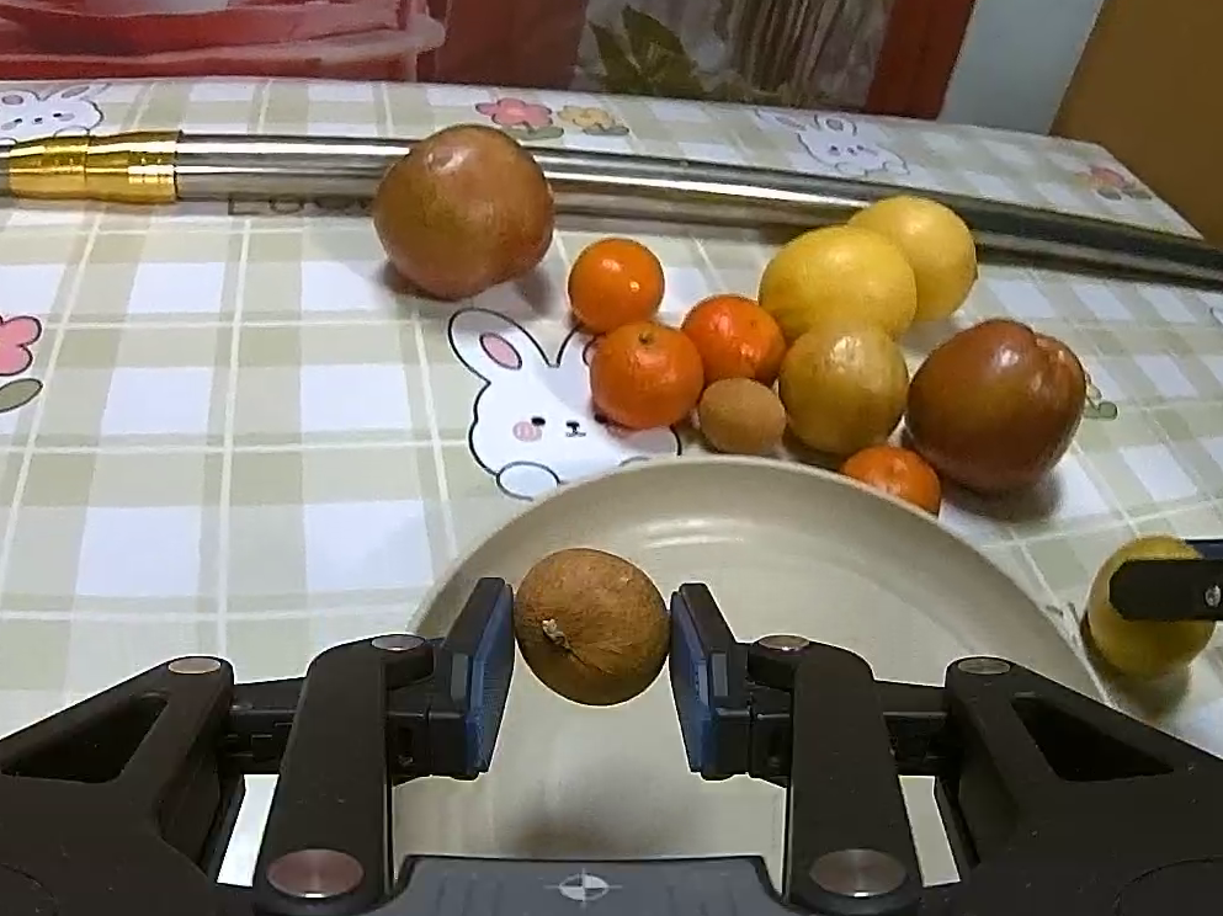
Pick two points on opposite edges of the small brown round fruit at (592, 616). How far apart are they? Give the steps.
Actual span ~ 2.7 cm
Edges: (592, 549), (592, 706)
Apparent span = 706 - 549 = 157 px
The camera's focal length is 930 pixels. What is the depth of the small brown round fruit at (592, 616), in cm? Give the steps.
Depth = focal length * actual span / apparent span = 930 * 2.7 / 157 = 16.0 cm
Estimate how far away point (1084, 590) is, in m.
0.292
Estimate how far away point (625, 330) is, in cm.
30.8
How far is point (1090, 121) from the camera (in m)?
0.697
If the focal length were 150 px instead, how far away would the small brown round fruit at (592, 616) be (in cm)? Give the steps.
Depth = focal length * actual span / apparent span = 150 * 2.7 / 157 = 2.6 cm
